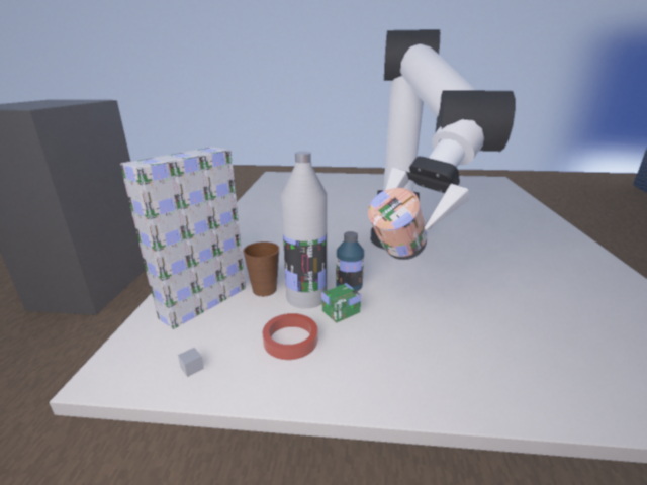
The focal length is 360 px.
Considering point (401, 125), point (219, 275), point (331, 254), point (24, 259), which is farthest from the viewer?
point (24, 259)

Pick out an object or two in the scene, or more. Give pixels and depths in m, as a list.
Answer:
- bottle (304,234): 0.680 m
- jar (398,222): 0.528 m
- cup (262,267): 0.750 m

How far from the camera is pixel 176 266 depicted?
658 millimetres

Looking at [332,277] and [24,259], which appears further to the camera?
[24,259]

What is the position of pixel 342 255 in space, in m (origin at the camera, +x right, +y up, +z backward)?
(0.040, -0.027, -0.774)

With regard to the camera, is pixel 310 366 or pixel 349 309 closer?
pixel 310 366

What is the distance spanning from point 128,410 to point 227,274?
0.305 metres

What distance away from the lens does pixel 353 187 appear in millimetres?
1535

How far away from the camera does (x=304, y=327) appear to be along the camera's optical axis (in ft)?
2.254

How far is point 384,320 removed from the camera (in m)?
0.715

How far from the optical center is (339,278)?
80.4 centimetres

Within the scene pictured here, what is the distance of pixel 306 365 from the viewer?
23.89 inches

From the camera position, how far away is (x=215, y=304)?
0.759 m

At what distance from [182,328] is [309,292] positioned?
25.3 centimetres

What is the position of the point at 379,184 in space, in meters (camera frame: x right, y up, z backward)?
(0.243, 0.252, -1.576)

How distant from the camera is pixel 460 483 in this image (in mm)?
1181

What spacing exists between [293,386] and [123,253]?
2.024 meters

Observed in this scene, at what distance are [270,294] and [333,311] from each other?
163 millimetres
